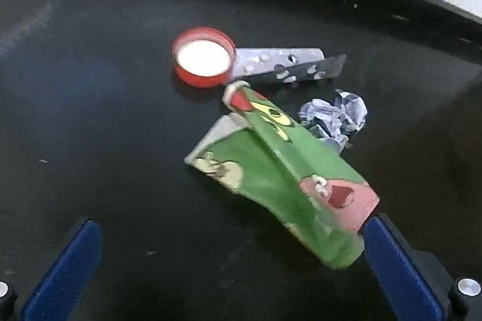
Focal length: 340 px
Keeping the green cartoon-printed carton at pixel (283, 181) where it is, which way must the red cap at pixel (203, 57) be moved to reach it, right or left? Answer: right
Assuming the red cap at pixel (203, 57) stays put, should the green cartoon-printed carton at pixel (283, 181) be carried down or up in the picture to reach it? Answer: up
Can you confirm whether the red cap at pixel (203, 57) is narrower than 3 cm? Return a boolean. Answer: False
As the image shows it, is the red cap at pixel (203, 57) left or right of the crumpled paper ball? Answer: left
Which is it in the photo: is the crumpled paper ball up or down from the green cartoon-printed carton at pixel (283, 181)? Answer: up
